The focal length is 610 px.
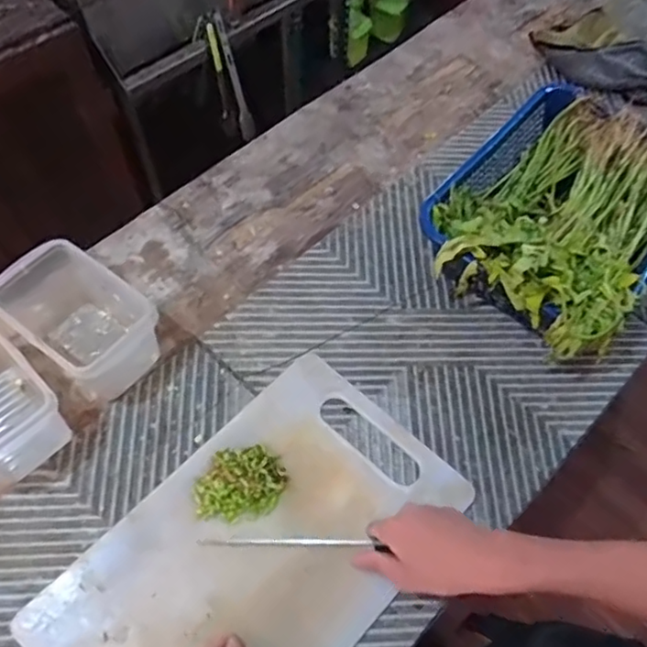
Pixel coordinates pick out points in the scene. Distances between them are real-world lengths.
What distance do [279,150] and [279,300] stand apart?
0.25 m

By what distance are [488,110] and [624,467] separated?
120.0 cm

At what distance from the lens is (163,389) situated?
69.0 centimetres

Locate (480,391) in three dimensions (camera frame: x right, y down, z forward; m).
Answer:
(0.181, 0.079, 0.689)

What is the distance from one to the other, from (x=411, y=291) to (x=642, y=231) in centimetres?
28.1

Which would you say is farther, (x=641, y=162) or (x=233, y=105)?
(x=233, y=105)

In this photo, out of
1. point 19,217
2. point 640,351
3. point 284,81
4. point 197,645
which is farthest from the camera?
point 284,81

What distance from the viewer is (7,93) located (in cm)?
119.5

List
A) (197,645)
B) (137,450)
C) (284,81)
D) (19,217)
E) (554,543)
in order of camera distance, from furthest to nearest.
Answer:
(284,81) > (19,217) > (137,450) > (197,645) > (554,543)

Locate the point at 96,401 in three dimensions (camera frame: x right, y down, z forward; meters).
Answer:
(-0.250, 0.089, 0.692)

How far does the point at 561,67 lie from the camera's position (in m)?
0.95

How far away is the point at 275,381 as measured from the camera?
0.69 m

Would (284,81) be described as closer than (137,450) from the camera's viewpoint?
No

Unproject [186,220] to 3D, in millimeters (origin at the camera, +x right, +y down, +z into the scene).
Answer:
(-175, -131, 820)

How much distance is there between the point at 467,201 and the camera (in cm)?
75.2

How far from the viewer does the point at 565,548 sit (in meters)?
0.48

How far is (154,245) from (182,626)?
453 mm

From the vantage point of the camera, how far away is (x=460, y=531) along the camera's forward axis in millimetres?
523

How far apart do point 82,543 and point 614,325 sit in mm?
578

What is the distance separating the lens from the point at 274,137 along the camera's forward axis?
900 millimetres

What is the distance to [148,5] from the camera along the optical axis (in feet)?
4.38

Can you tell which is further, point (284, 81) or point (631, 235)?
point (284, 81)

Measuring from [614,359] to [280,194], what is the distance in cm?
47.6
